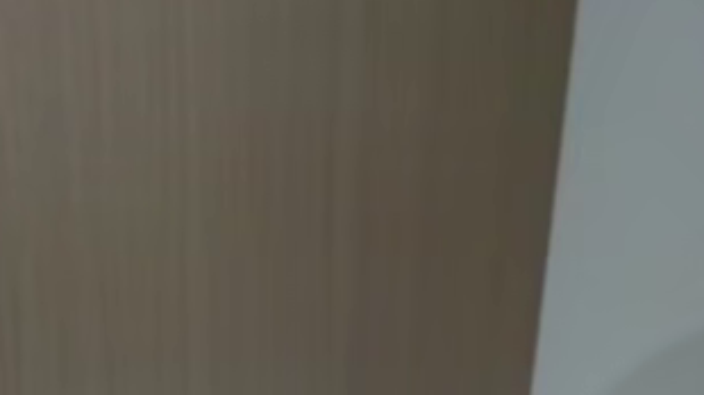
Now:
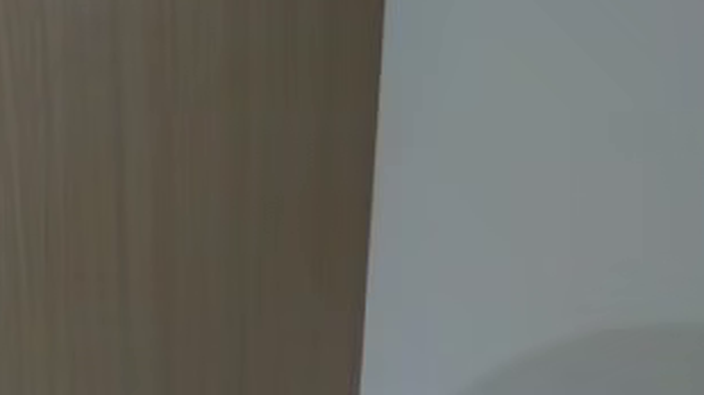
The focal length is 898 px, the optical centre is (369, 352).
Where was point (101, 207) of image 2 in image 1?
[312, 153]
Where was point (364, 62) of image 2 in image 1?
[559, 30]
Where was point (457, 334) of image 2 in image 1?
[638, 304]
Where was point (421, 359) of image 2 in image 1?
[599, 328]
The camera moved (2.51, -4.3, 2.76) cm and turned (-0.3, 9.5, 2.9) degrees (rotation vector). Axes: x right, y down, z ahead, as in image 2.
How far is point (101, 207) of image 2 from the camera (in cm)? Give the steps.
Same point in image 1: (312, 153)
Lens distortion: small
Without the rotation = (312, 153) rotated by (0.3, -9.5, -2.9) degrees = (149, 150)
Parallax in y = 150 - 207 = -57 px
Pixels from centre = 150 - 352 = -202 px
Depth = (focal length * move down - pixels from centre * move ahead) / parallax = (898 * (-4.3) - (-202) * 2.76) / (-57) = (-3861.4 - (-557.52)) / (-57) = -3303.88 / (-57) = 58.0 cm
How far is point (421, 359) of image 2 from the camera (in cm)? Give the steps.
Same point in image 1: (599, 328)
Lens distortion: small
Without the rotation = (599, 328) rotated by (0.3, -9.5, -2.9) degrees = (444, 316)
Parallax in y = 316 - 359 = -43 px
Pixels from centre = 316 - 352 = -36 px
Depth = (focal length * move down - pixels from centre * move ahead) / parallax = (898 * (-4.3) - (-36) * 2.76) / (-43) = (-3861.4 - (-99.36)) / (-43) = -3762.04 / (-43) = 87.5 cm
